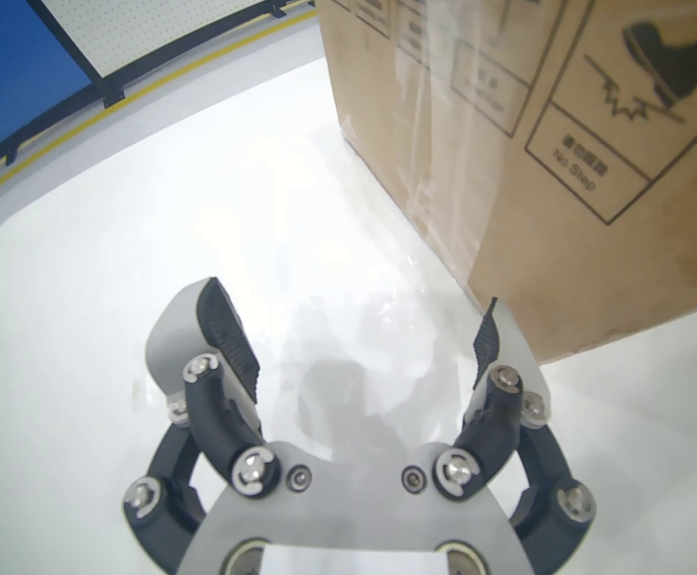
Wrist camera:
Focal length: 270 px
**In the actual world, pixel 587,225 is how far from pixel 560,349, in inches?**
Somewhere around 2.5 in.

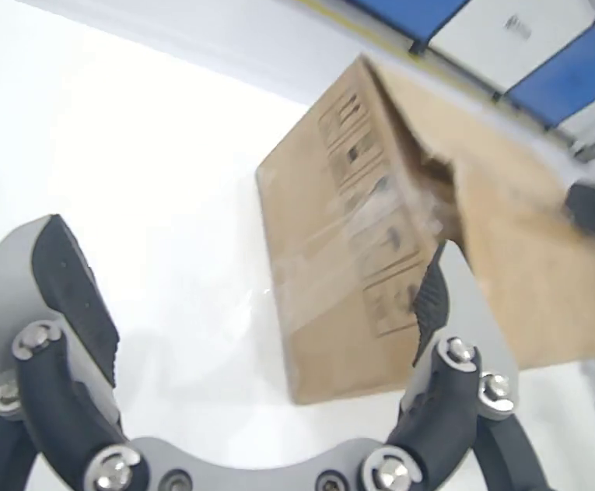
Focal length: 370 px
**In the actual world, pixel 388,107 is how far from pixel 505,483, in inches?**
Somewhere around 9.6 in.

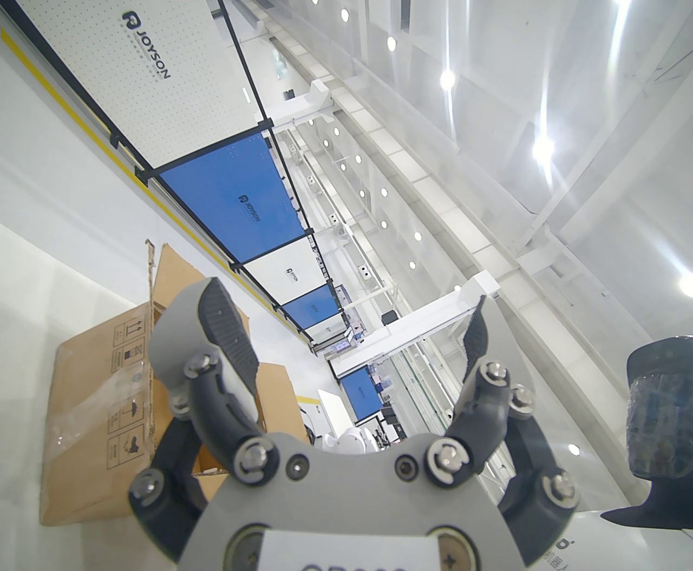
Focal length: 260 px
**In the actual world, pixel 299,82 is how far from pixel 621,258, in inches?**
Somewhere around 464.0 in.

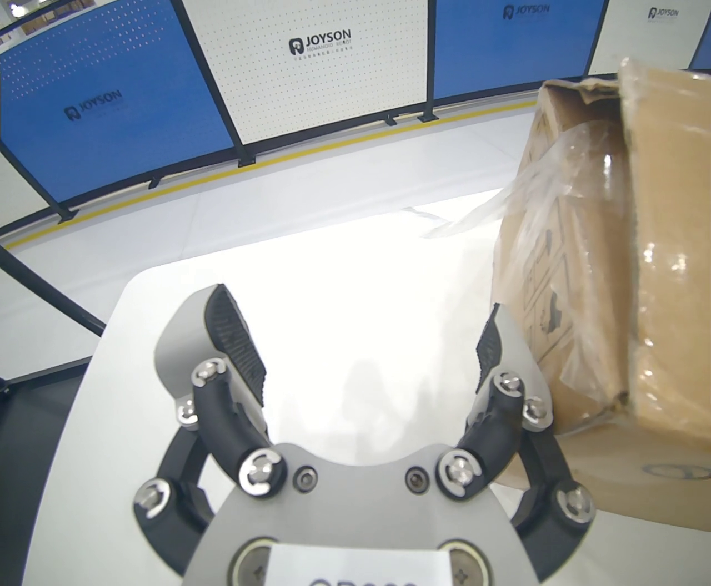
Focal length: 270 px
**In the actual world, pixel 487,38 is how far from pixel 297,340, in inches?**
Somewhere around 104.8 in.

